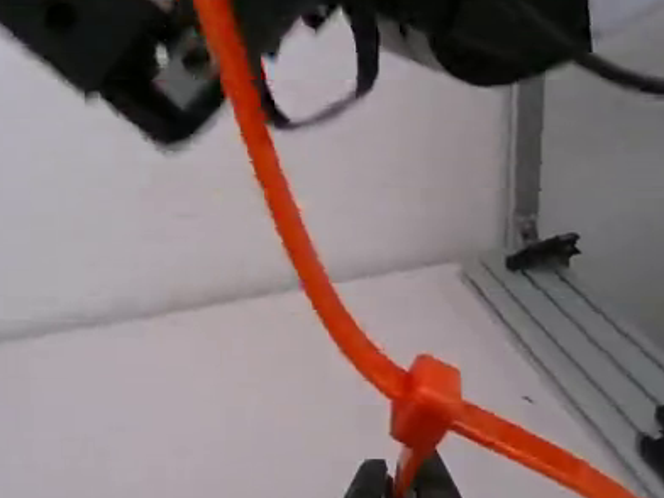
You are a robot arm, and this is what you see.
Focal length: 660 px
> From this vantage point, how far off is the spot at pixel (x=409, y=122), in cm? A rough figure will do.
88 cm
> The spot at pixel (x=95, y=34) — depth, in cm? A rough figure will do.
14 cm
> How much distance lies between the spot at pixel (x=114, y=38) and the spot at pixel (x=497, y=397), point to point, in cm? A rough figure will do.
62 cm
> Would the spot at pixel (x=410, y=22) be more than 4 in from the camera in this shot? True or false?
true
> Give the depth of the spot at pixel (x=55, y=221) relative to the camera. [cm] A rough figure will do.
85 cm
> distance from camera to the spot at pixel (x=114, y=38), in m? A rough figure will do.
0.14 m
